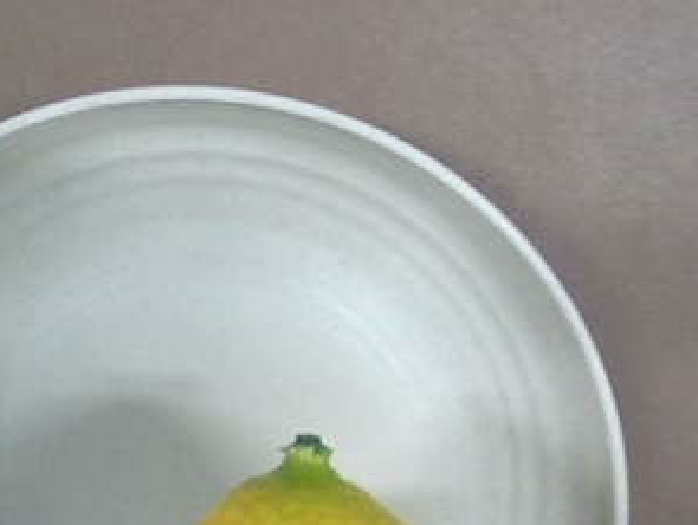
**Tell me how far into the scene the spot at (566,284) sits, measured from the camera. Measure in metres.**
0.231 metres.

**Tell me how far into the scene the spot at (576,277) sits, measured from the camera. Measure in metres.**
0.231 metres.

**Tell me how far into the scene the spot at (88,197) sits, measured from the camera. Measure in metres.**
0.209 metres.

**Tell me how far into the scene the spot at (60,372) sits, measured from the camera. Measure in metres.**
0.217 metres.

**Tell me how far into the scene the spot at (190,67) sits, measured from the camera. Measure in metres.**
0.221 metres.

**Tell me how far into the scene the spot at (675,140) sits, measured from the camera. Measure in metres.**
0.227 metres.

